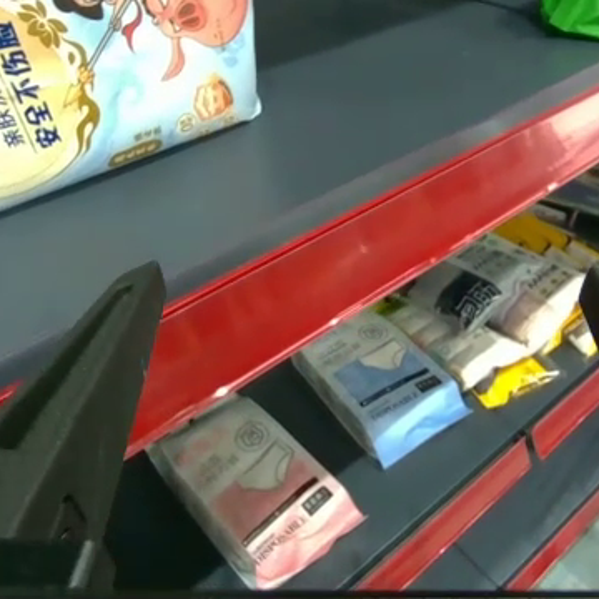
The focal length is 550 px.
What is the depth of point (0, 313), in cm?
18.7
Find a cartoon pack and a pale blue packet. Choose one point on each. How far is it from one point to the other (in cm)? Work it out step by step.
Cartoon pack: at (24, 94), depth: about 20.3 cm
Pale blue packet: at (390, 393), depth: about 59.7 cm
Gap in the image plane: about 24.9 cm
Depth gap = 59.7 - 20.3 = 39.4 cm
Distance = sqrt(gap in the image plane^2 + depth gap^2) = sqrt(24.9^2 + 39.4^2) = 46.6 cm
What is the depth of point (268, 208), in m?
0.216
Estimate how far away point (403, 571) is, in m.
0.534
